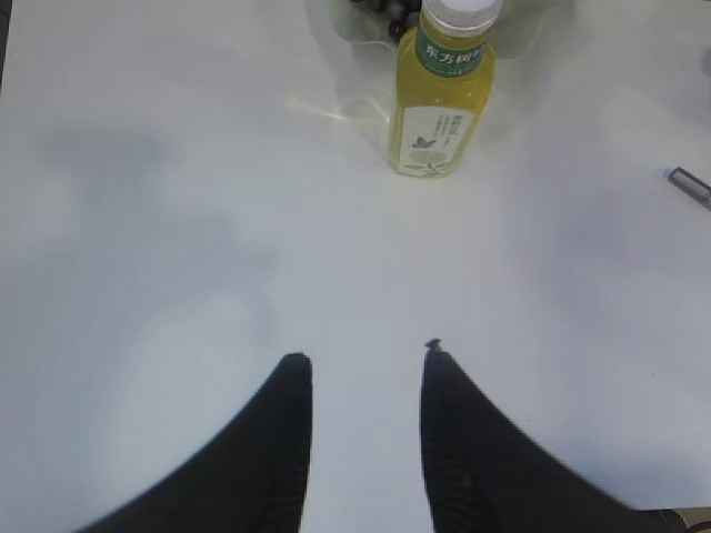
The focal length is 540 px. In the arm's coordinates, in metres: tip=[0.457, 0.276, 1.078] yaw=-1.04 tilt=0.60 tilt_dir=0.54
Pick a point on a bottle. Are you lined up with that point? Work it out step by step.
Bottle: pixel (446, 56)
Spot straight below the gripper: (359, 380)
Gap right in the picture ≈ 0.045 m
Gap up in the picture ≈ 0.178 m
Picture right, in the arm's axes = (cos(yaw), sin(yaw)) = (cos(-1.04), sin(-1.04)) = (0.506, -0.862)
Picture up, in the arm's axes = (-sin(yaw), cos(yaw)) = (0.862, 0.506)
Move = gap right · picture right + gap up · picture up = 0.045 · (0.506, -0.862) + 0.178 · (0.862, 0.506) = (0.176, 0.051) m
Target = tip + move = (0.457, 0.276) + (0.176, 0.051) = (0.633, 0.327) m
Distance to move = √(0.176² + 0.051²) = 0.183 m
Lined up (within 0.02 m)? 0.183 ≥ 0.02, so no
